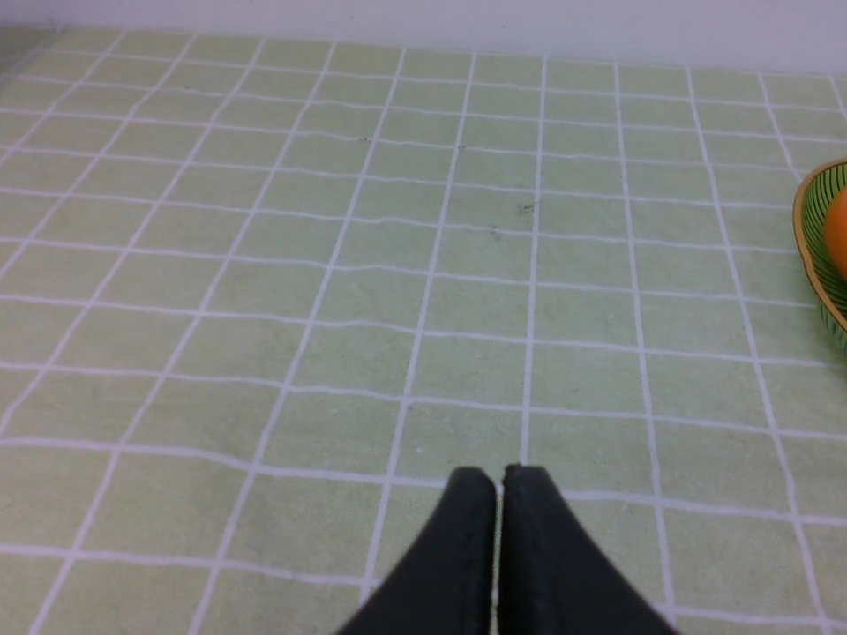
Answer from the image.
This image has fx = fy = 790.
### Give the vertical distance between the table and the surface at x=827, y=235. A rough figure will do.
35 mm

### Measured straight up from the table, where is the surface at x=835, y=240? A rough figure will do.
37 mm

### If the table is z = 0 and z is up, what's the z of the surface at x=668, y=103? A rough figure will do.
0 mm

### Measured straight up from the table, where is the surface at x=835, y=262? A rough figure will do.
27 mm

